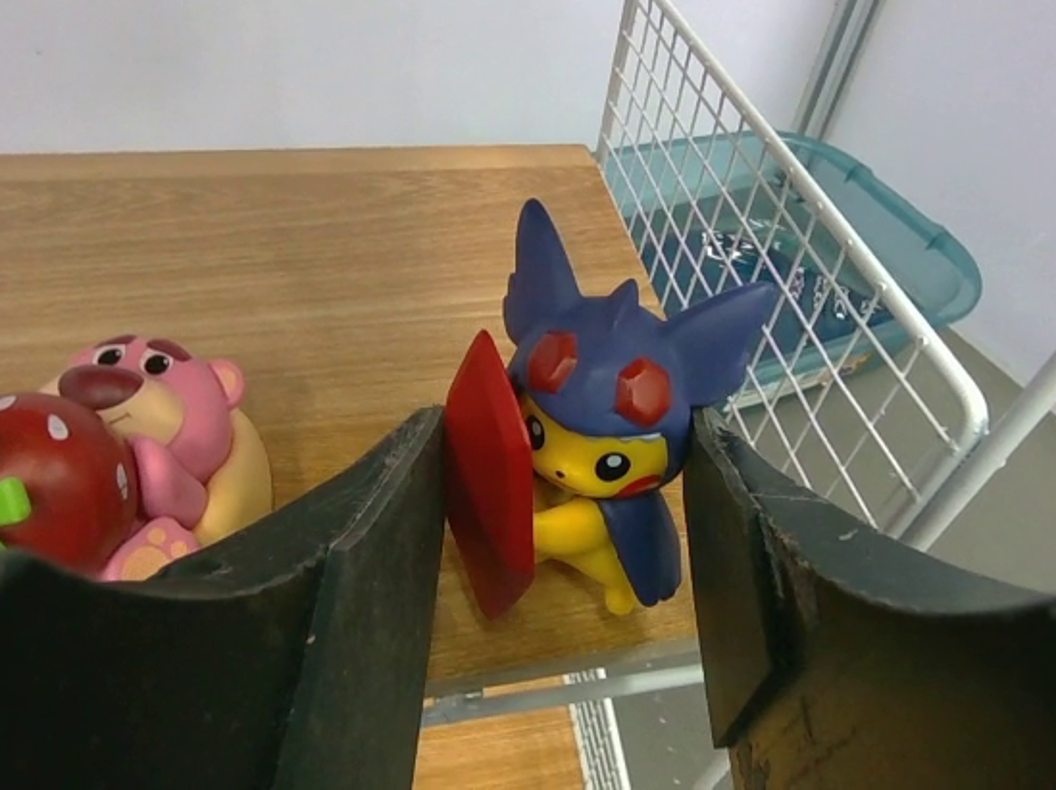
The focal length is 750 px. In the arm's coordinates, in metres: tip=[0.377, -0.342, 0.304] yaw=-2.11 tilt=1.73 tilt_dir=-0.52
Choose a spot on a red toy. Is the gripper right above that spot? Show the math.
Red toy: pixel (47, 443)
Where the gripper would land: (564, 426)
Gap right in the picture ~ -0.078 m
Gap up in the picture ~ -0.030 m
Picture right, in the arm's axes = (cos(yaw), sin(yaw)) = (cos(-2.11), sin(-2.11)) = (-0.513, -0.858)
Picture up, in the arm's axes = (-sin(yaw), cos(yaw)) = (0.858, -0.513)
Move = gap right * picture right + gap up * picture up = -0.078 * (-0.513, -0.858) + (-0.030) * (0.858, -0.513) = (0.014, 0.082) m
New position = tip + move = (0.377, -0.342) + (0.014, 0.082) = (0.391, -0.260) m
Length of the move = sqrt(0.014**2 + 0.082**2) = 0.083 m
Lined up (within 0.02 m)? 0.083 >= 0.02, so no
